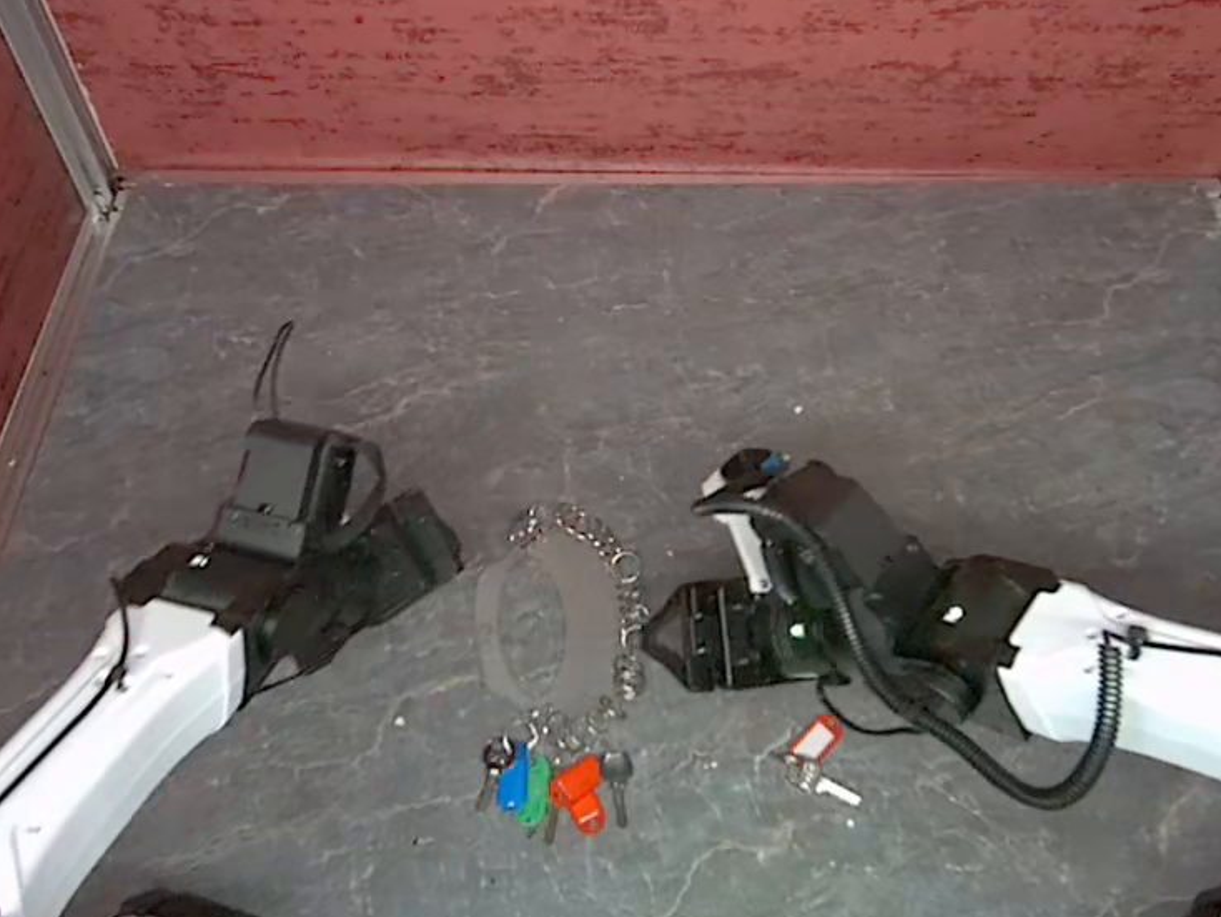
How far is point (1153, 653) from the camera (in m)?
0.545
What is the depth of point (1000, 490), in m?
1.013
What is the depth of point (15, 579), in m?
0.968
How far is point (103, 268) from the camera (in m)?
1.170
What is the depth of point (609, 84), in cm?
118.0
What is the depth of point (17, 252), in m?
1.116
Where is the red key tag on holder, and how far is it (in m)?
(578, 788), 0.854 m
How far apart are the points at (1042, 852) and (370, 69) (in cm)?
87.0
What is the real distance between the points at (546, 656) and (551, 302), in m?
0.357
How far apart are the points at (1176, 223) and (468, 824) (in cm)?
87.9
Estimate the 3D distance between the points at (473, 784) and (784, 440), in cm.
38.1
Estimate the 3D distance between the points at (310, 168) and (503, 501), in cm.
46.0
